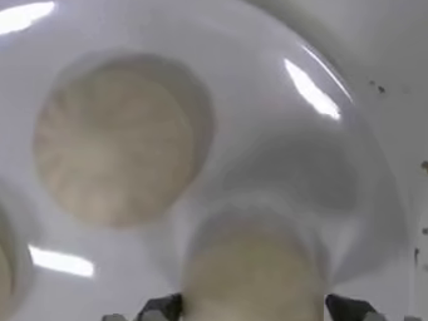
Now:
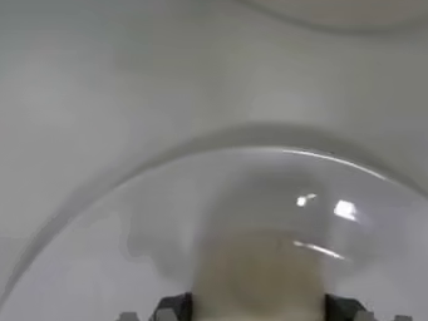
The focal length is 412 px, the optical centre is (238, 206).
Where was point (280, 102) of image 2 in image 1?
out of view
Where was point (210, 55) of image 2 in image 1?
out of view
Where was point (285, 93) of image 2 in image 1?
out of view
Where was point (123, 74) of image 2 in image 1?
out of view
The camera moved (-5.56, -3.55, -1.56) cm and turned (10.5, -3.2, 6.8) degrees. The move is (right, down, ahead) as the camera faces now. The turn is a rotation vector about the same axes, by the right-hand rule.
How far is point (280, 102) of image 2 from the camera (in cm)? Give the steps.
In image 1: out of view, so can't triangulate
Depth ≈ 26.8 cm
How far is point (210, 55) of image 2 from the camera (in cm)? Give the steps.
In image 1: out of view, so can't triangulate
Depth ≈ 26.9 cm
